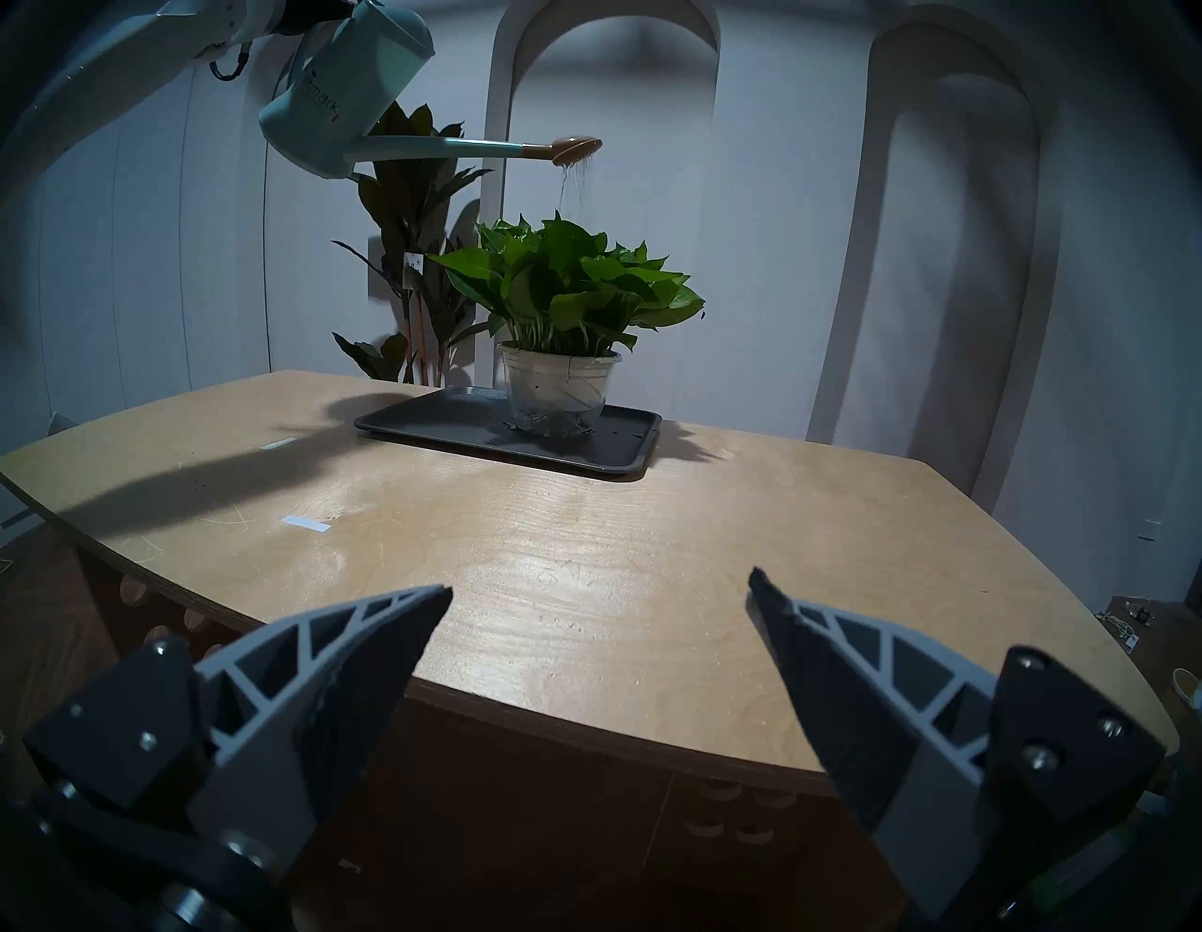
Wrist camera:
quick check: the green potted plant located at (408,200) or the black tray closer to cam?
Should be the black tray.
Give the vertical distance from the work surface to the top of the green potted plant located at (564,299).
Its top is 9.7 inches up.
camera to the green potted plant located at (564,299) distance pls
Estimated at 19.1 inches.
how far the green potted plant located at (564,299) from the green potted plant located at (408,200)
~54.9 inches
